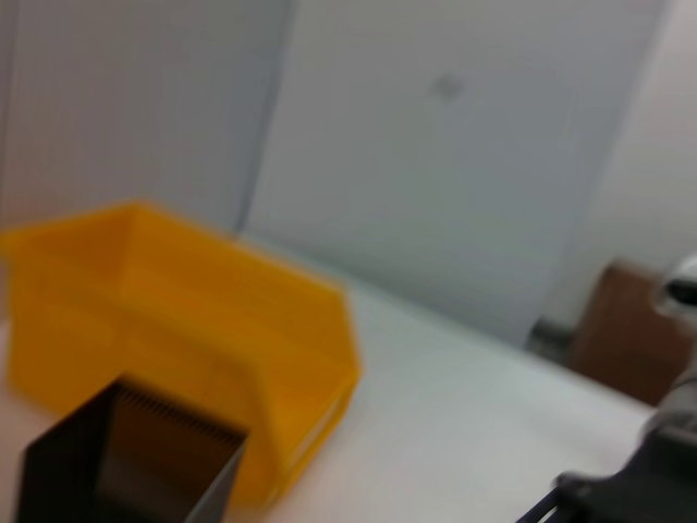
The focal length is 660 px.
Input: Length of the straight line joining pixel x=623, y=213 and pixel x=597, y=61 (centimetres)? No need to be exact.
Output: 193 centimetres
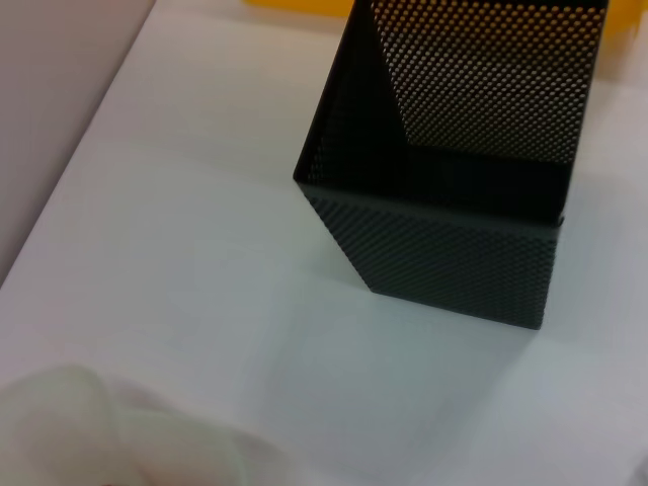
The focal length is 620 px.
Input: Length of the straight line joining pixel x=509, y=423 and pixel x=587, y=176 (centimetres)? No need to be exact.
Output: 11 centimetres
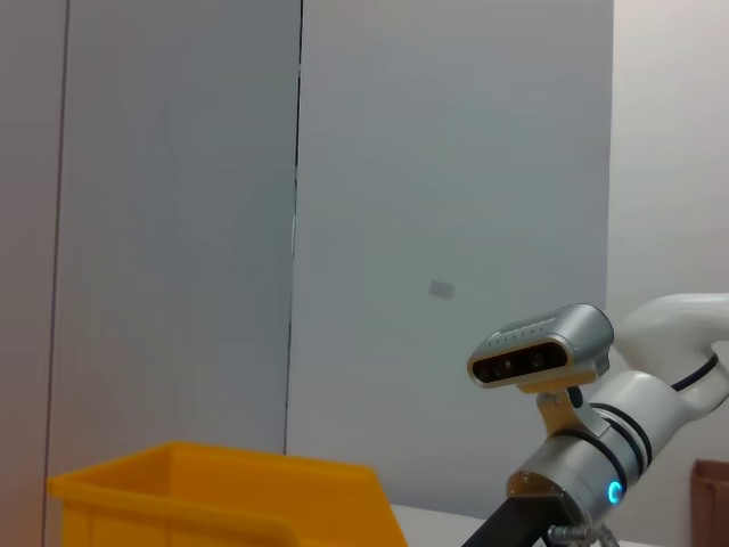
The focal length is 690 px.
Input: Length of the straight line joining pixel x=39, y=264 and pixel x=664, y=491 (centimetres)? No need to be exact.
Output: 252 centimetres
